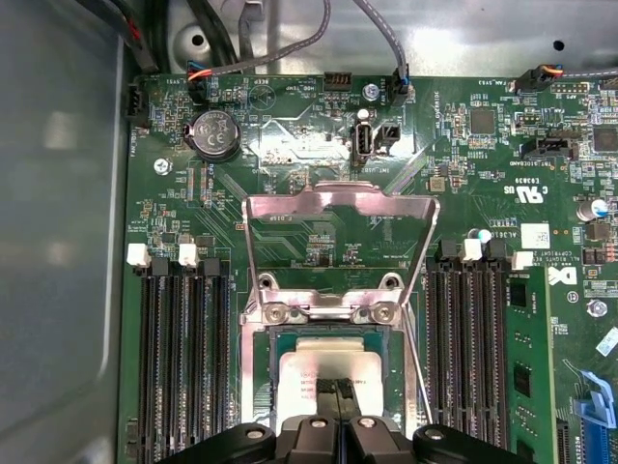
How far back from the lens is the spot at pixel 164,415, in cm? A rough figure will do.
16 cm.
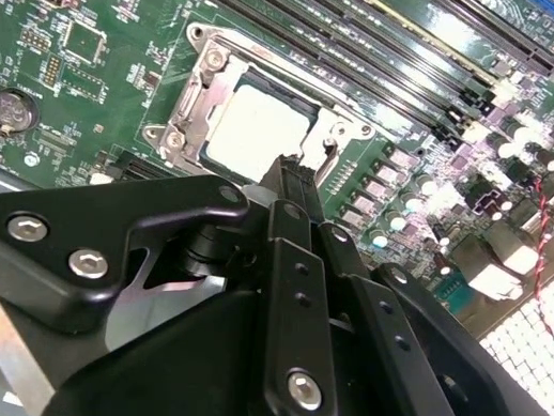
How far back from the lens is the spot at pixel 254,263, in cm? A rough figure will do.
11 cm.
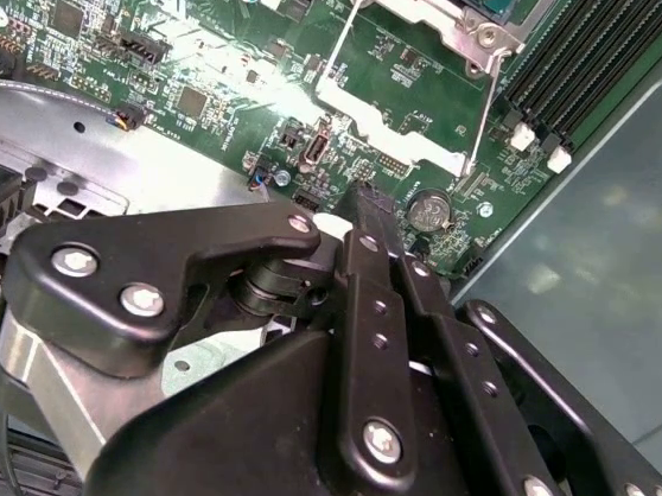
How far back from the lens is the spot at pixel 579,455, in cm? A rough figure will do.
10 cm.
